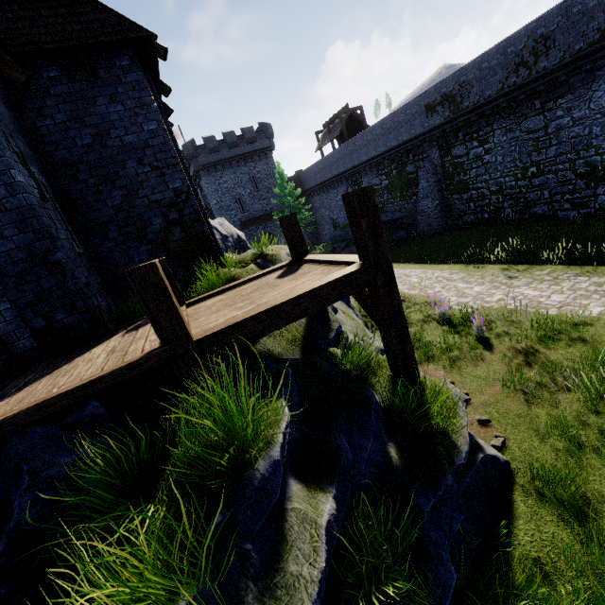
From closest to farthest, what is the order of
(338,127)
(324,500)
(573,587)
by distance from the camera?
(324,500) < (573,587) < (338,127)

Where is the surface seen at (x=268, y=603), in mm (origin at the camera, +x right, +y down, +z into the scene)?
(-230, 2063, 2072)

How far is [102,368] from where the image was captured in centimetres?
366

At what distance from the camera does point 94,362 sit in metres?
4.04

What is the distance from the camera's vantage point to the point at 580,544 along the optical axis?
386 cm

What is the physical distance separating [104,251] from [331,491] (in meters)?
8.07

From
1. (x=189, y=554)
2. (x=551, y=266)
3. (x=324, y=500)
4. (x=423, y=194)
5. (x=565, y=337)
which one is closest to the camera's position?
(x=189, y=554)

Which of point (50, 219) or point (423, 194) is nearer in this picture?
point (50, 219)

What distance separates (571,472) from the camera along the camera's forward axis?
172 inches

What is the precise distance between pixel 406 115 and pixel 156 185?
23.3 m

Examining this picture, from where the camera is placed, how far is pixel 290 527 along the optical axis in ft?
8.09

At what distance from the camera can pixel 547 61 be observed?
607 inches

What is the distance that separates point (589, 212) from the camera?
16781 millimetres

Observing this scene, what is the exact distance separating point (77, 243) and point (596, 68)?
2267 centimetres

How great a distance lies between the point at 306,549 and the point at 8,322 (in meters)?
5.82

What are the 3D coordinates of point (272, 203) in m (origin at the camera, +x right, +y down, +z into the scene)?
(-4.11, -13.64, 41.78)

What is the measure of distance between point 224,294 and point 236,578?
16.1 feet

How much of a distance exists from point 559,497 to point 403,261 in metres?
17.0

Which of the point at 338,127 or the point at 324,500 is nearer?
the point at 324,500

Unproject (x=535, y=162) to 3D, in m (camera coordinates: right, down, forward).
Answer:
(13.94, -8.40, 18.09)

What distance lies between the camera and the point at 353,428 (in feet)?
12.8

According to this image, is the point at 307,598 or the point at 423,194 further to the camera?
the point at 423,194

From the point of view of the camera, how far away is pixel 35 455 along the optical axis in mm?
3287
